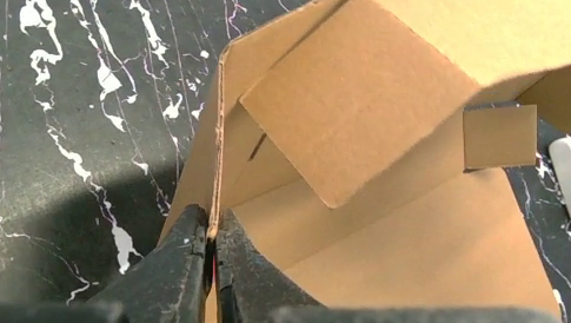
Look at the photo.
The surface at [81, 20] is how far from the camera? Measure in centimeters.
Its depth is about 32.2cm.
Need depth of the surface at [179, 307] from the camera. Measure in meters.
About 0.078m from the camera.
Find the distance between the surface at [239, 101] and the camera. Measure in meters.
Around 0.195m.
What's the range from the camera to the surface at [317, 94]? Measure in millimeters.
Estimated at 184mm.
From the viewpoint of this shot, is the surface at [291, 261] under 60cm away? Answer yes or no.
Yes
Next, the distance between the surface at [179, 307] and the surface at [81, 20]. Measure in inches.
The distance is about 11.6in.
